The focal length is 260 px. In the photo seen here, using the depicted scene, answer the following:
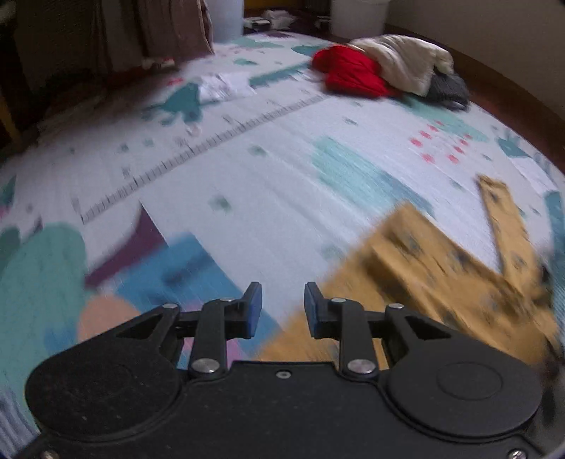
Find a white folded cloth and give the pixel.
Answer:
[226, 87]

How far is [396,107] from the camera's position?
504 mm

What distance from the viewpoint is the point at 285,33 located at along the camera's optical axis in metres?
0.95

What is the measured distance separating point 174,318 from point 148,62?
79.1 cm

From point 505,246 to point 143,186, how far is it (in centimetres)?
52.9

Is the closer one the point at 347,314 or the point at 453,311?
the point at 347,314

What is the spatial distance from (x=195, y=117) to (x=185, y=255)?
30.2cm

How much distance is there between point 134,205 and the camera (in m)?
0.31

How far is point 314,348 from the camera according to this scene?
0.21 m

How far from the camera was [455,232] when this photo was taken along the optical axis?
0.30 meters

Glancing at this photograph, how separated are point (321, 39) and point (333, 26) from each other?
26.9 cm

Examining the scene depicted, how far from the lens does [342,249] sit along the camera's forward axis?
27.6 centimetres

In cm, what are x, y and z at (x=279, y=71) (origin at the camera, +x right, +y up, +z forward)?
(-1.2, 41.4, 59.8)

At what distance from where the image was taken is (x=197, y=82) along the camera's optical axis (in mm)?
552

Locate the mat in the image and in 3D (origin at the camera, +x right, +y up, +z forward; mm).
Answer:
(247,170), at (-50, 80, 349)

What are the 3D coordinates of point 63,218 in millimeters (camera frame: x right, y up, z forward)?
(-333, 17, 291)

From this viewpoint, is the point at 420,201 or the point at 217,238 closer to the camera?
the point at 217,238

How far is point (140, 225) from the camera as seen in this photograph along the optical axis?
28.8cm

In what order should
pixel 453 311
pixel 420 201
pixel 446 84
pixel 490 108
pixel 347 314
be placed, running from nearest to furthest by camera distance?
pixel 347 314 → pixel 453 311 → pixel 420 201 → pixel 446 84 → pixel 490 108
